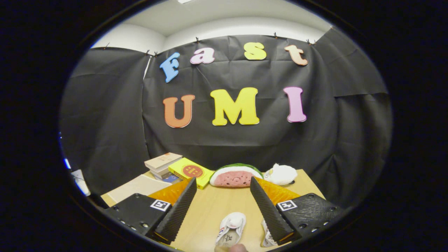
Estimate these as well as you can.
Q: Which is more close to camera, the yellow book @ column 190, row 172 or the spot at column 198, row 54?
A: The yellow book @ column 190, row 172
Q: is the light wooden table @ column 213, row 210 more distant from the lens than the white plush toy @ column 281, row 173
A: No
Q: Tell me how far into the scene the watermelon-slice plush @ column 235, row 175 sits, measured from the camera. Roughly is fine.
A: 0.54 metres
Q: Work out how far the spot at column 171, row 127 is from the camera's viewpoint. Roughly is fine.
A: 0.93 metres
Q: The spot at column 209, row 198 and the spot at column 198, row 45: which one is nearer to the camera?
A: The spot at column 209, row 198
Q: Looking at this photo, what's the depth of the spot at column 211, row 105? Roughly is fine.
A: 0.85 metres
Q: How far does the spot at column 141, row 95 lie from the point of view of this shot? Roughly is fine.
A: 0.91 metres
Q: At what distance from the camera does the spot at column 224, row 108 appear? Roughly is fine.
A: 0.83 metres
